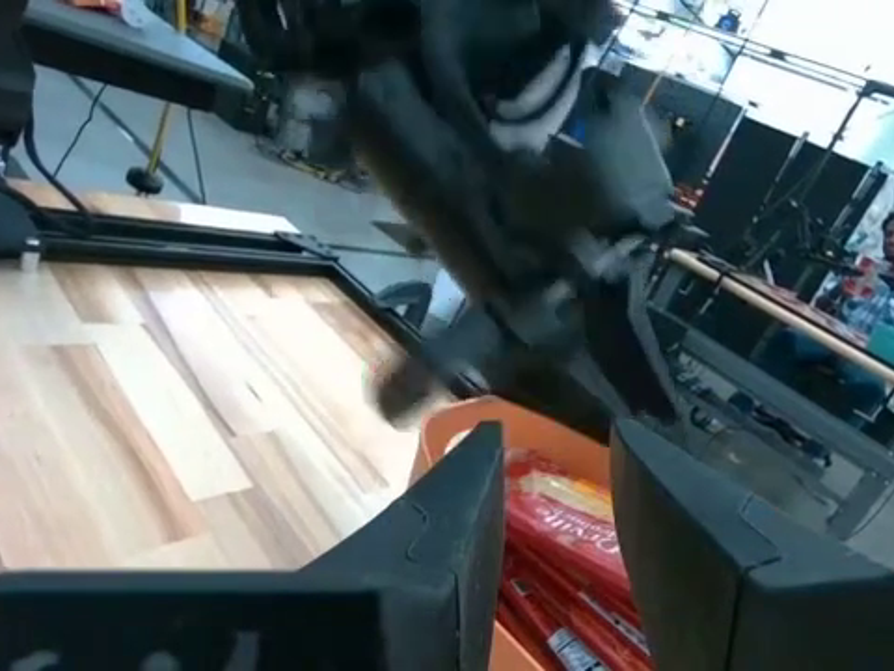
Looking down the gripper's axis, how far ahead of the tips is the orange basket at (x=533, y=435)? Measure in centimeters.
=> The axial distance from the jaws to the orange basket at (x=533, y=435) is 26.7 centimeters.
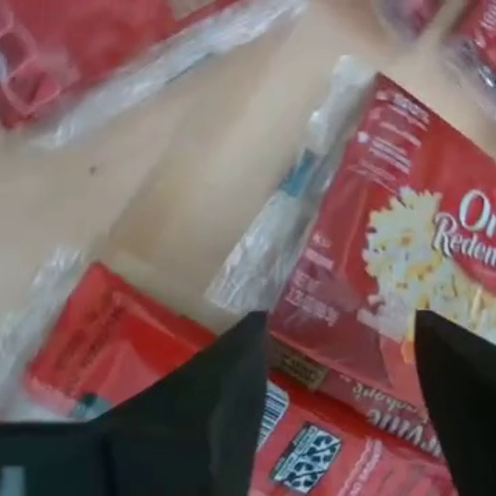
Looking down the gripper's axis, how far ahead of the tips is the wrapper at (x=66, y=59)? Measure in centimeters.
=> The axial distance from the jaws to the wrapper at (x=66, y=59) is 4.5 centimeters.
